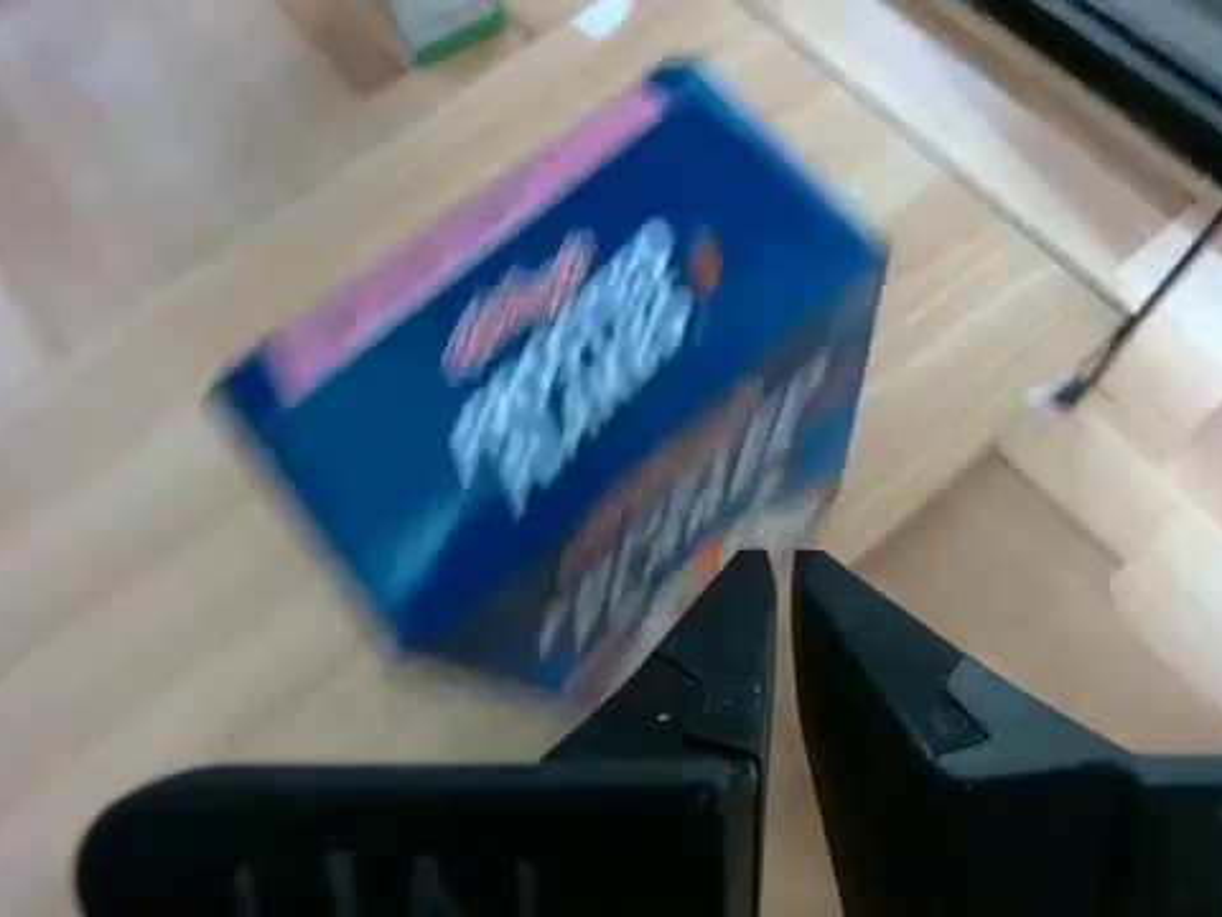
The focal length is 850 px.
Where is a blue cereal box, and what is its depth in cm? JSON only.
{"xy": [546, 419], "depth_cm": 9.4}
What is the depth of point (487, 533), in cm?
9.1
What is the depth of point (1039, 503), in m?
0.253
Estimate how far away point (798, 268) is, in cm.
10.1
